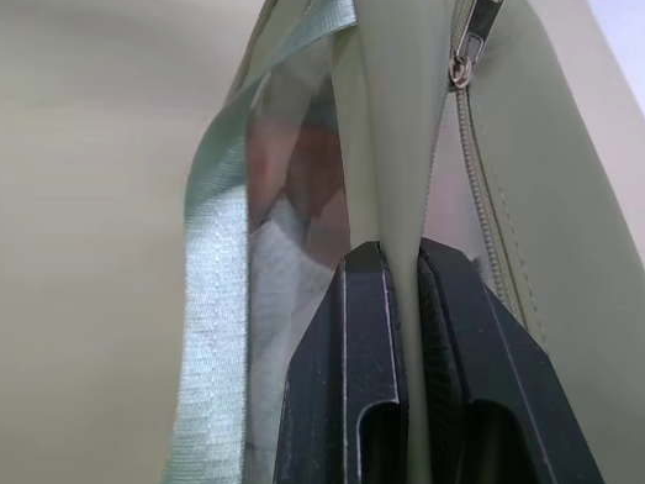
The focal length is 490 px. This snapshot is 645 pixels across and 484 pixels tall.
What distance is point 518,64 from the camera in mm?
128

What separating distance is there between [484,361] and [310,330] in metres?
0.024

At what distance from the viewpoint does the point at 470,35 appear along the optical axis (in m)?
0.121

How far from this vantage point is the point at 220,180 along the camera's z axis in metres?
0.146

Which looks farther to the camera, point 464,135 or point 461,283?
point 464,135

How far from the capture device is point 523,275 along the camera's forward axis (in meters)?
0.104

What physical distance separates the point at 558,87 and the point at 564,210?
0.039 meters

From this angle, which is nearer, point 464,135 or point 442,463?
point 442,463

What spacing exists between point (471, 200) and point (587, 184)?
0.031m

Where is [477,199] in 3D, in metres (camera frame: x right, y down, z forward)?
(0.036, -0.010, 0.110)

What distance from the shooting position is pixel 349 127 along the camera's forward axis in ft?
0.337

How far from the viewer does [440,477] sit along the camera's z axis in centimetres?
6.6

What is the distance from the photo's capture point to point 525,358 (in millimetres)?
63

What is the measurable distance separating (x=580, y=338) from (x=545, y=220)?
1.08 inches

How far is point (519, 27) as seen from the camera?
0.132m

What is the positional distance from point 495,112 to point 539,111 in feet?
0.042

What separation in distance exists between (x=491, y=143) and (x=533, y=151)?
11mm

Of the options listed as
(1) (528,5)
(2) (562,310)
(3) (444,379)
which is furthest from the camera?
(1) (528,5)

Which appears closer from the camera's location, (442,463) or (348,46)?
(442,463)

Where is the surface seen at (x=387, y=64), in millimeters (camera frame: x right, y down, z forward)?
(13, -36, 99)

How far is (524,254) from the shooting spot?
0.349 ft

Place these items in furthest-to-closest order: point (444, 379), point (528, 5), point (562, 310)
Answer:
point (528, 5) → point (562, 310) → point (444, 379)

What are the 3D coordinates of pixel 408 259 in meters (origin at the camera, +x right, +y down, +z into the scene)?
(0.014, 0.003, 0.081)
